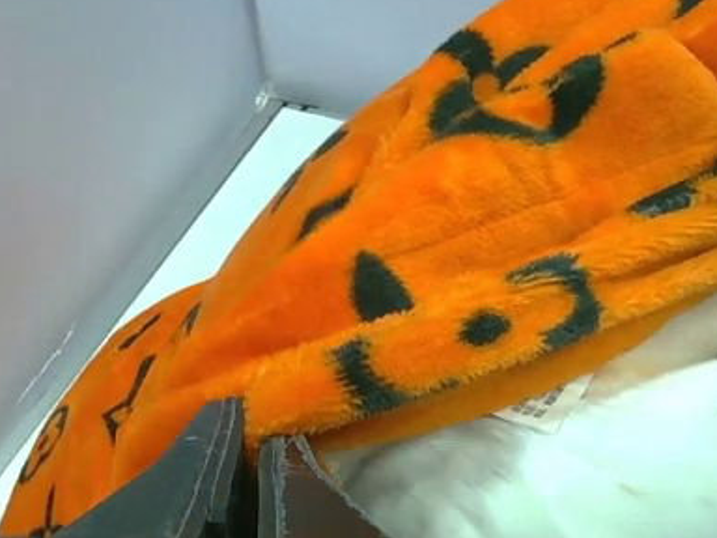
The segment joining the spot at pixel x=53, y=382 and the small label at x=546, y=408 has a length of 675 mm.
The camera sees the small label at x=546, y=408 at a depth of 158 mm.
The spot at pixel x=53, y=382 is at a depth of 722 mm.
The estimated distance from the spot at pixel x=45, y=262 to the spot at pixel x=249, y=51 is 435 mm.
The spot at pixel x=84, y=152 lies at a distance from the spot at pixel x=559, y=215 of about 643 mm.
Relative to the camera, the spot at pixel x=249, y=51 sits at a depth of 979 mm.
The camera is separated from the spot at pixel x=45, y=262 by 691 mm.
